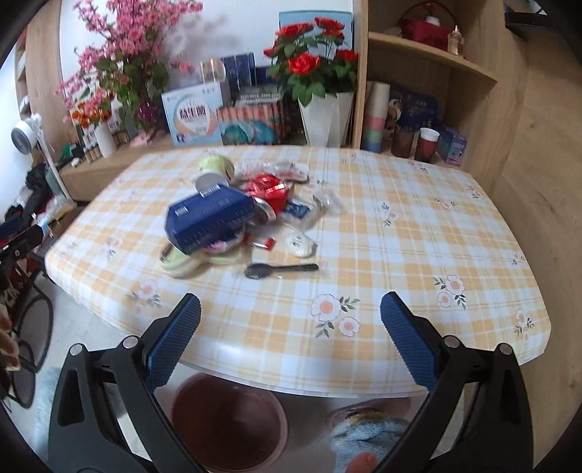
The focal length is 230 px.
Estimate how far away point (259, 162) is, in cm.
55.2
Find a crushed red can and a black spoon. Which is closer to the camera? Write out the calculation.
Crushed red can: pixel (267, 187), depth ~ 39.2 cm
Black spoon: pixel (259, 270), depth ~ 31.8 cm
Comparison: 31.8 < 39.2
Closer: black spoon
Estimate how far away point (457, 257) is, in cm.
31.9
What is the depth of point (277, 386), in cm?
22.0
